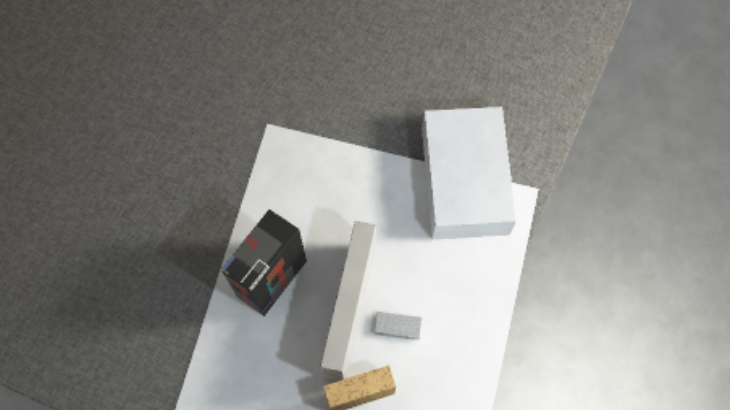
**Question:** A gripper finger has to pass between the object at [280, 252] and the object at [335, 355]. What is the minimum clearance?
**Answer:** Approximately 58 millimeters.

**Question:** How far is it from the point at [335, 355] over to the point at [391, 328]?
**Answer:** Approximately 120 millimeters.

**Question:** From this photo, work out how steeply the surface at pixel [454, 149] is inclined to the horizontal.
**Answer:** Approximately 0°.

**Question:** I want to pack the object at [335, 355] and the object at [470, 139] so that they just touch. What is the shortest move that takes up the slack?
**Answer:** Approximately 76 millimeters.

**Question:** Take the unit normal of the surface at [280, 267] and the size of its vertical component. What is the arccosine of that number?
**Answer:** Approximately 89°.

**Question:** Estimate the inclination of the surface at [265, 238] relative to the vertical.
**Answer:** Approximately 90°.

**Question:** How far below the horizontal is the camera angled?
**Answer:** Approximately 69°.

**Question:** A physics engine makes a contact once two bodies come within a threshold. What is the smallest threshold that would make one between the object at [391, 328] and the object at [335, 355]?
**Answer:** Approximately 21 millimeters.

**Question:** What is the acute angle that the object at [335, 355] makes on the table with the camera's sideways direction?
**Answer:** Approximately 78°.

